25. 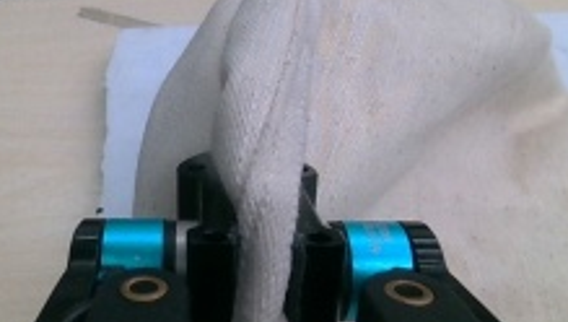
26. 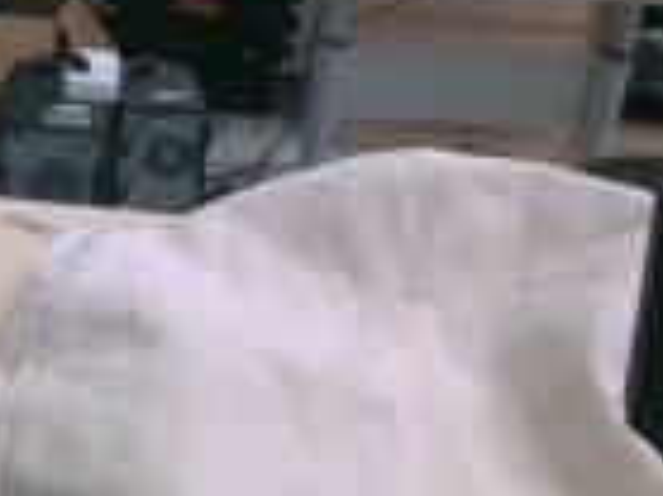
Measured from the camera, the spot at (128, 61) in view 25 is 30.8cm away.
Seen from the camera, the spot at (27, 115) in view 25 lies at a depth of 30.0cm.
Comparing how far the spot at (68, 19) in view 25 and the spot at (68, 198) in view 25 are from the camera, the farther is the spot at (68, 19) in view 25.
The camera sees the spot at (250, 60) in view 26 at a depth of 287.9cm.
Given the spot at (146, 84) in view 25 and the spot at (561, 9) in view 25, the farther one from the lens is the spot at (561, 9) in view 25.
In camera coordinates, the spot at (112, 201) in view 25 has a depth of 25.1cm.
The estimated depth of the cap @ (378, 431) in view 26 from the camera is 23.7cm.
